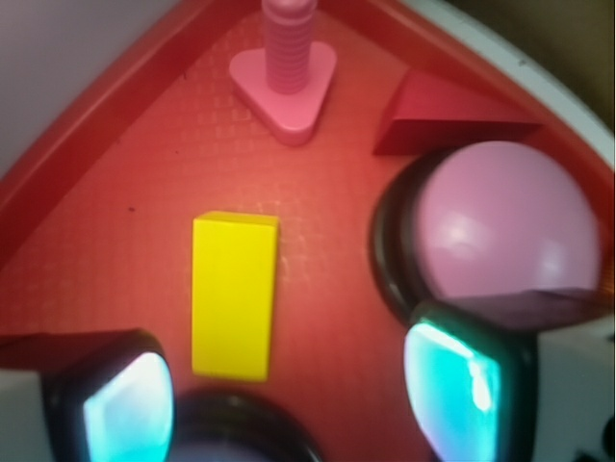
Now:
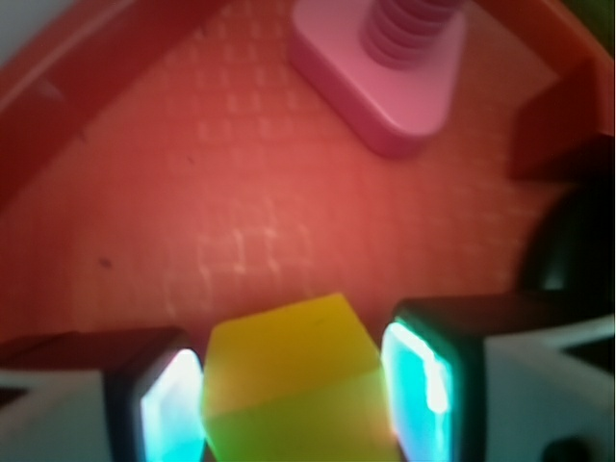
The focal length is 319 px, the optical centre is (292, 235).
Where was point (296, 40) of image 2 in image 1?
[233, 81]
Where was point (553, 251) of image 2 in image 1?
[389, 196]
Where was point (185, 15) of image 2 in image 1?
[172, 69]
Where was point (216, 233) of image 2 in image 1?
[190, 192]
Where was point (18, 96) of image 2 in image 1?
[84, 121]
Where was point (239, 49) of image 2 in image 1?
[205, 86]
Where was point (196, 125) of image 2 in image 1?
[180, 133]
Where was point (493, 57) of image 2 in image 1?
[373, 75]
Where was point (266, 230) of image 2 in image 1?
[218, 189]
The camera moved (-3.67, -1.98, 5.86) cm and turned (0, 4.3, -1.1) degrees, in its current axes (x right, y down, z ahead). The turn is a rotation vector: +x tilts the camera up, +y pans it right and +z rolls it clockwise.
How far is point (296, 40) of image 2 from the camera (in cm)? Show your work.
Match in image 1: (233, 81)
Lens distortion: small
With the camera's turn undone = (233, 81) rotated by (0, -4.3, 1.1) degrees = (211, 77)
Parallax in x = 211 − 296 = -85 px
Pixels from centre = 211 − 292 = -81 px
Depth = (focal length × move right − pixels from centre × move ahead) ÷ parallax = (319 × (-3.67) − (-81) × 5.86) ÷ (-85) = (-1170.73 − (-474.66)) ÷ (-85) = -696.07 ÷ (-85) = 8.2 cm
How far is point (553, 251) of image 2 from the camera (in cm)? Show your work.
Match in image 1: (389, 196)
Lens distortion: too large to triangulate
Estimated depth ≈ 7.7 cm
